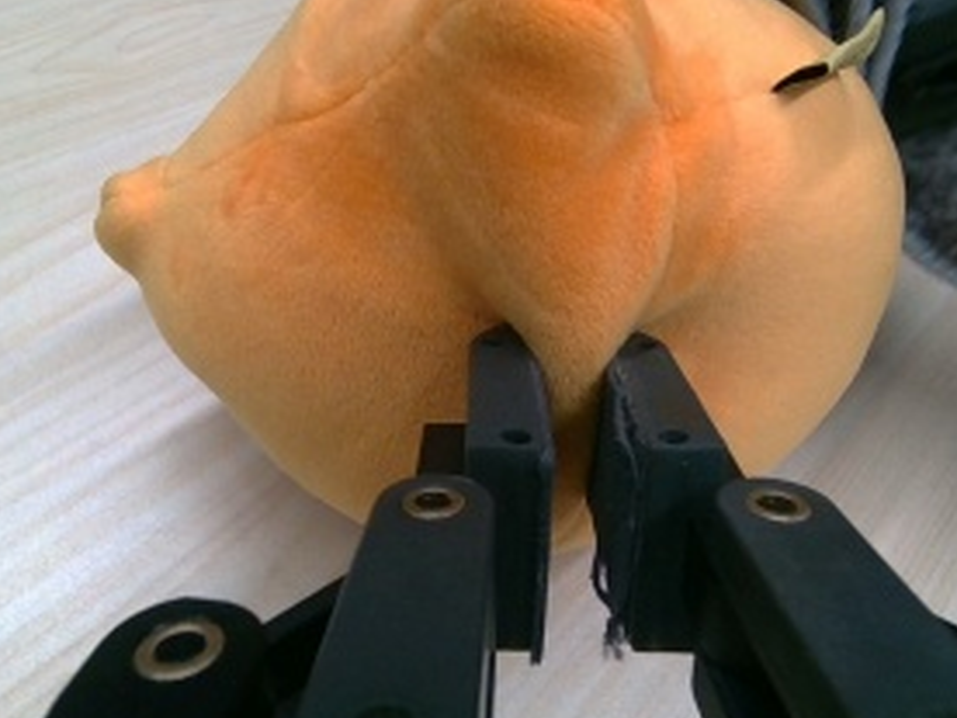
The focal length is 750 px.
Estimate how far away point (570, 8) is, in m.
0.086
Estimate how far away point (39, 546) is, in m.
0.152
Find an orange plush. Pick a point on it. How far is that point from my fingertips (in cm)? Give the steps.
Where the fingertips would meet: at (567, 393), depth ≈ 11.2 cm
Orange plush: at (501, 147), depth ≈ 9.1 cm
Forward = object depth - fingertip depth = 9.1 - 11.2 = -2.1 cm
Right of the fingertips ≈ -1.0 cm
Down from the fingertips ≈ -3.1 cm
Straight-line distance = sqrt(forward^2 + right^2 + down^2) = sqrt((-2.1)^2 + (-1.0)^2 + (-3.1)^2) = 3.9 cm
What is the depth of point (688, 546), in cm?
7.8
